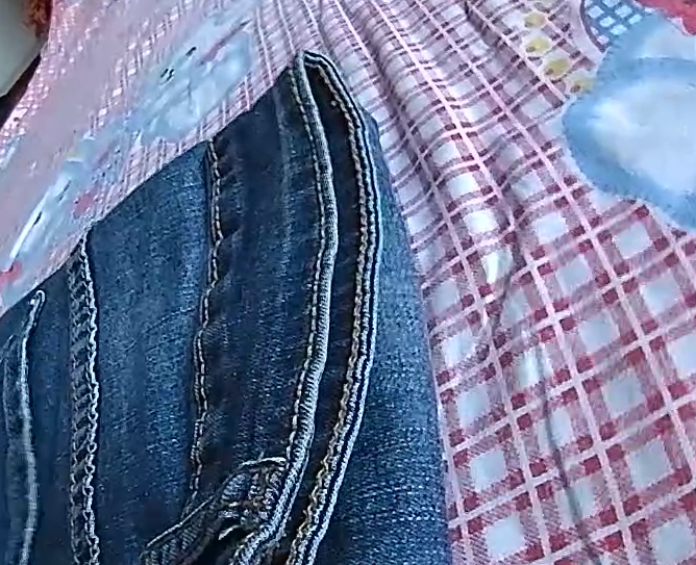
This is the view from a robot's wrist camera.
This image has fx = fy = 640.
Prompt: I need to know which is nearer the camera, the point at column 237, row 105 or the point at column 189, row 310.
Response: It looks like the point at column 189, row 310 is nearer.

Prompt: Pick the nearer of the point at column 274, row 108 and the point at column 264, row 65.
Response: The point at column 274, row 108 is closest.

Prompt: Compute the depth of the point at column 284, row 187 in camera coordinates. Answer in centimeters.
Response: Roughly 16.2 centimeters from the viewpoint.

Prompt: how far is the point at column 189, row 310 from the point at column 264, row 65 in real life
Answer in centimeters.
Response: Best guess: 20.0 centimeters.

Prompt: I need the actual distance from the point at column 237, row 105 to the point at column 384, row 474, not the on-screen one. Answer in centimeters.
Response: About 24.1 centimeters.

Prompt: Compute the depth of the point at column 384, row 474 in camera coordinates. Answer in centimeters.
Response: Estimated at 11.9 centimeters.

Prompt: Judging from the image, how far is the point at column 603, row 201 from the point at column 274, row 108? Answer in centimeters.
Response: Straight line: 9.2 centimeters.

